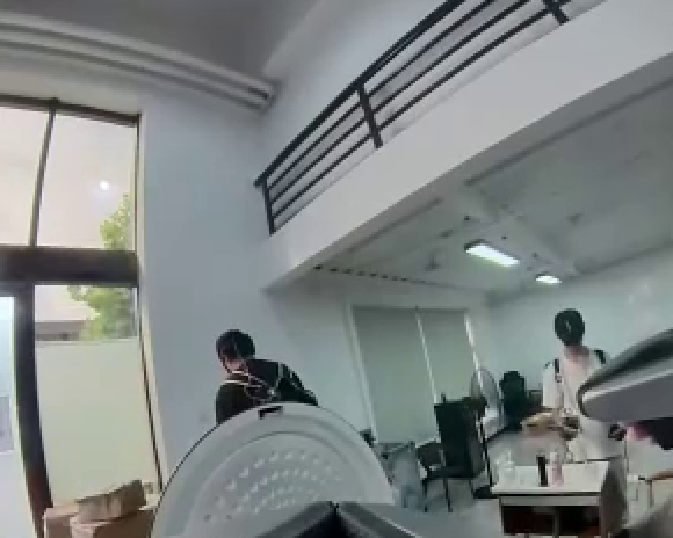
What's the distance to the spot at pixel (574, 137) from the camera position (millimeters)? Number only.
2189
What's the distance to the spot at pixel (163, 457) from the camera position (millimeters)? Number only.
2231
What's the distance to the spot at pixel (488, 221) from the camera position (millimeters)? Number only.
3018
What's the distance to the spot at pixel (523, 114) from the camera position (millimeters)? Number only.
1738
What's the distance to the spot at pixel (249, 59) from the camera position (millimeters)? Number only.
3921
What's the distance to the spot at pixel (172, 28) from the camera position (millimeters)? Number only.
3373
